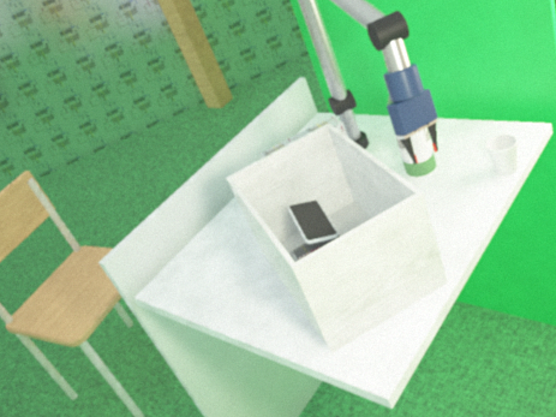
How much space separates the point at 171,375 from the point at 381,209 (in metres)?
1.458

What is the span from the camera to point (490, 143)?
1349 millimetres

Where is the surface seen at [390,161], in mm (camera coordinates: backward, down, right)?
(-1550, -120, 289)

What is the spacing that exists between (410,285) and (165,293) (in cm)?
60.4

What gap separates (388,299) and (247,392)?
88.1 centimetres

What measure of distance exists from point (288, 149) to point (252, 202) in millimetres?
143

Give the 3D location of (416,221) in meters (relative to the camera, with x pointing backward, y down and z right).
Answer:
(-1.066, 0.023, 0.242)

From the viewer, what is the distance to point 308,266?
1.020 meters

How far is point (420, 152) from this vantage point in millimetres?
1416

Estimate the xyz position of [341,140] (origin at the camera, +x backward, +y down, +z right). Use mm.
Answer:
(-1300, -147, 136)

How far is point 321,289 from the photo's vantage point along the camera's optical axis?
1053 millimetres

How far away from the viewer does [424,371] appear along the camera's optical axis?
6.661ft

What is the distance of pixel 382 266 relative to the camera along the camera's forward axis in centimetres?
108.2

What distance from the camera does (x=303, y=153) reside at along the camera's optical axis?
1.357 m

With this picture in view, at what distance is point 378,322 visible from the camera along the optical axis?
3.742ft

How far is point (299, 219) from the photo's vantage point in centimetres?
131.6
